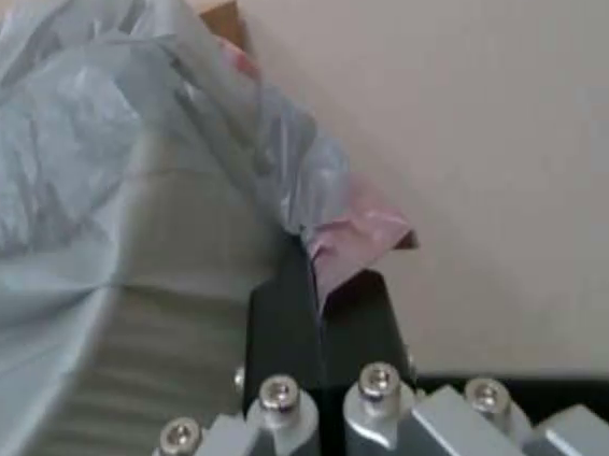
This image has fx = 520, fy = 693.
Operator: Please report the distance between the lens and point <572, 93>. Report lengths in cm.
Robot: 57 centimeters
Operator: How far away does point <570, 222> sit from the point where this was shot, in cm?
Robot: 61 centimeters
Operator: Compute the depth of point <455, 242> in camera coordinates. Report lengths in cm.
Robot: 65 centimeters
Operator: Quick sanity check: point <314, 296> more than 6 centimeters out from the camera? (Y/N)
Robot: Y
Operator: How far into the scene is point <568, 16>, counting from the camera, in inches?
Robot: 21 inches
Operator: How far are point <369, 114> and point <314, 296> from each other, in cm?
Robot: 53 centimeters
